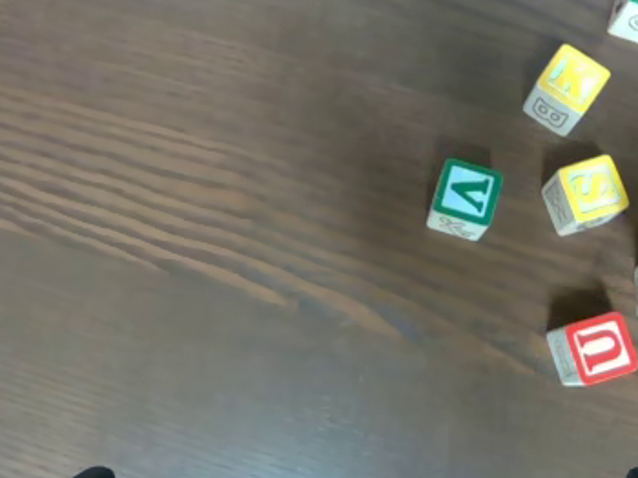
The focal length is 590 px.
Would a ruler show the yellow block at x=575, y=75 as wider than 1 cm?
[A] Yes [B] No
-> A
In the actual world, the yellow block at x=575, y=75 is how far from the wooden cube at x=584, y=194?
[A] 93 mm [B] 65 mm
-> B
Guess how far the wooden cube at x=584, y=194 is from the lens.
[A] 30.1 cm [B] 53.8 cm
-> A
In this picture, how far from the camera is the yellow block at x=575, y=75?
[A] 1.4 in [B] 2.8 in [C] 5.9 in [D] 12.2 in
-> D
